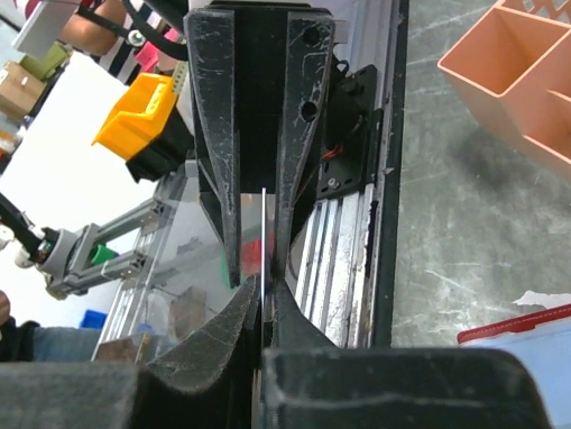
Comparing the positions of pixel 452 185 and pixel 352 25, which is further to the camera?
pixel 352 25

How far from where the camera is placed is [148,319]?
740 mm

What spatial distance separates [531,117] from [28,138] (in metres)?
2.67

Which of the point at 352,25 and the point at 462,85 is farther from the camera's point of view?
the point at 352,25

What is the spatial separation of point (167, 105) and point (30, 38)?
0.31 m

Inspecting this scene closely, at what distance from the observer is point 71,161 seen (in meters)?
2.26

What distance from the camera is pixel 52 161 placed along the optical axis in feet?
7.50

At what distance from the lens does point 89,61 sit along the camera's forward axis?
2.57 meters

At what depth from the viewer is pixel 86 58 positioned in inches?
101.98

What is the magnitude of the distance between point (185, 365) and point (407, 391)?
0.171 ft

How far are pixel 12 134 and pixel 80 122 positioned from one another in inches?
24.12

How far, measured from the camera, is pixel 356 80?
0.59 meters

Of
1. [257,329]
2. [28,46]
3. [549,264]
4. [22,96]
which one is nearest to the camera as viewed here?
[257,329]

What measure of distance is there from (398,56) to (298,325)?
0.55 meters

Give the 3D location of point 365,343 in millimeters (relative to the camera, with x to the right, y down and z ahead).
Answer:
(73, 117, 398)

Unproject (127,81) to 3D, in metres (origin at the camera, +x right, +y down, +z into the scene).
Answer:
(-0.589, -0.494, 1.651)

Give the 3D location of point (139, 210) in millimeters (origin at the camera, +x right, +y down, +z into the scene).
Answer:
(-299, -8, 905)

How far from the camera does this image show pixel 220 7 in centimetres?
20.3

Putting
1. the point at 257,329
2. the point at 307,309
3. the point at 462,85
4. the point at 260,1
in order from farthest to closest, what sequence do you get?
the point at 307,309
the point at 462,85
the point at 260,1
the point at 257,329

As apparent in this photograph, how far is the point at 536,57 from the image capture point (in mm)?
363

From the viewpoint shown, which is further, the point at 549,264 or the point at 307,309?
the point at 307,309

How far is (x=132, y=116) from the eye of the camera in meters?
0.81

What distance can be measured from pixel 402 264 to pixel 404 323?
0.192 feet
